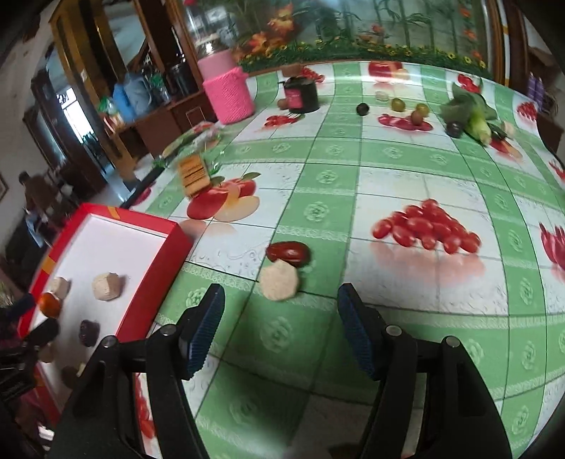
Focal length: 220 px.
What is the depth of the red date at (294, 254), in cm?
15.5
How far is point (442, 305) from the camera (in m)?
0.10
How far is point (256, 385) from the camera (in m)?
0.10
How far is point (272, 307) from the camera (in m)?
0.13
